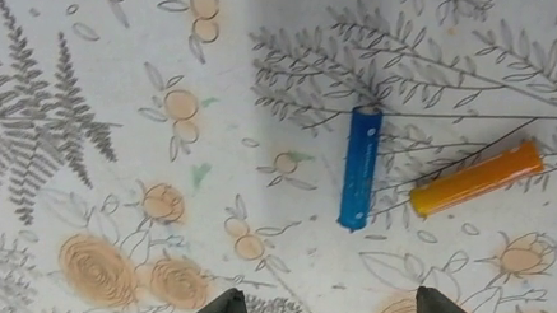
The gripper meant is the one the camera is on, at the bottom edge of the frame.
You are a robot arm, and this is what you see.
<question>Left or right of the gripper: the blue battery @ (363, 135)?</question>
<answer>right</answer>
<question>Given the gripper's current pointing direction, how far ahead of the fingertips is the orange battery @ (518, 163)? Give it in cm. Leave out the unit.</question>
<answer>4.4</answer>
<question>Still short of the blue battery @ (363, 135) after the jaws advance 10 cm straight ahead? Answer yes or no.</question>
<answer>no</answer>
<question>is it lined up with the orange battery @ (518, 163) within 4 cm or not
Answer yes or no.</question>
<answer>no</answer>
